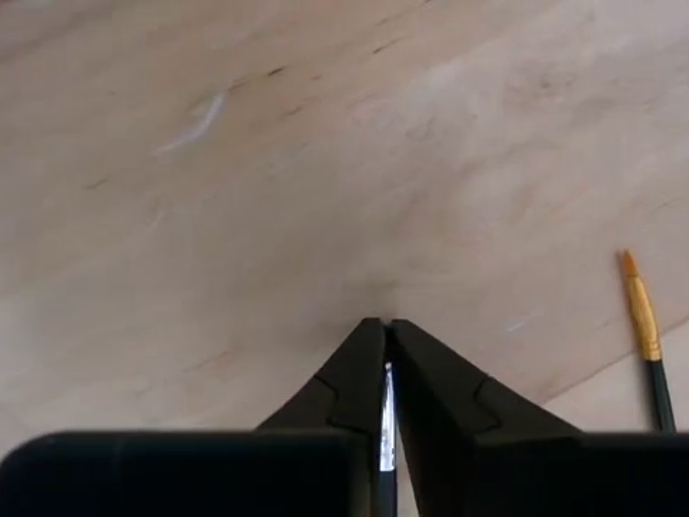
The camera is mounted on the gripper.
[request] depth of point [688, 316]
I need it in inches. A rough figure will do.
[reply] 5 inches from the camera.
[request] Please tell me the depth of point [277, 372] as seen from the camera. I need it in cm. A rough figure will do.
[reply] 11 centimetres.
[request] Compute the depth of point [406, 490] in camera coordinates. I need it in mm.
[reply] 120 millimetres or so.
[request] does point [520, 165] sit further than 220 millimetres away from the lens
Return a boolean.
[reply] False
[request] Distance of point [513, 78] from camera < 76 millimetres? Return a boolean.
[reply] False
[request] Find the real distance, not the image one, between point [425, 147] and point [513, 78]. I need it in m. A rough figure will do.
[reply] Approximately 0.02 metres.
